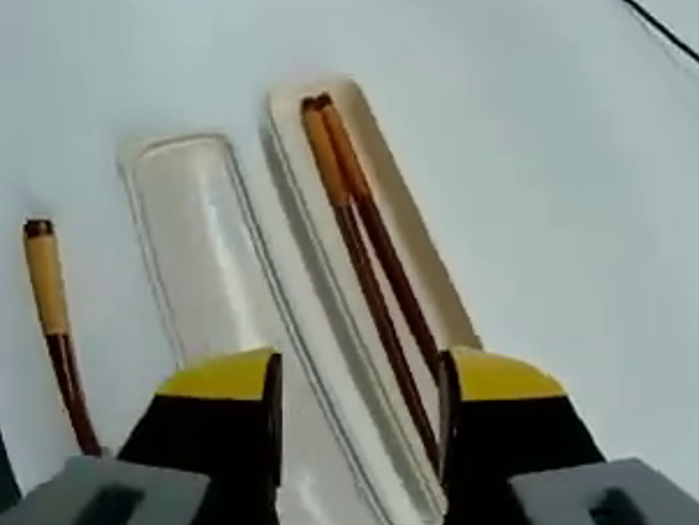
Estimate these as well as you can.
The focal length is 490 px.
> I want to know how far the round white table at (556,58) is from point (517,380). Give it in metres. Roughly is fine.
0.32 metres
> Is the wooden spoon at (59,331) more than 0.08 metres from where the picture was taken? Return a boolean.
true
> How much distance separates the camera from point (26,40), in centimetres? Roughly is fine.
22 centimetres
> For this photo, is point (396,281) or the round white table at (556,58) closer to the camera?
point (396,281)
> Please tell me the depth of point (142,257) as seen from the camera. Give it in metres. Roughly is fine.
0.21 metres
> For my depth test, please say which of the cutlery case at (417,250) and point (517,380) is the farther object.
the cutlery case at (417,250)
